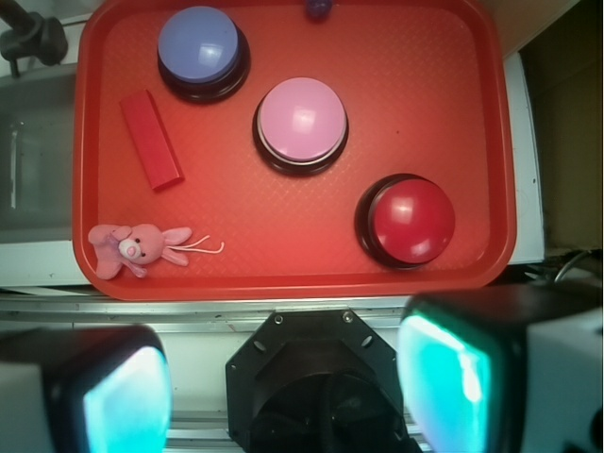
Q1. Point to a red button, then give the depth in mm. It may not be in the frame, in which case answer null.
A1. (410, 219), 255 millimeters

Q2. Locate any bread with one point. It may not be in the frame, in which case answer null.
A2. null

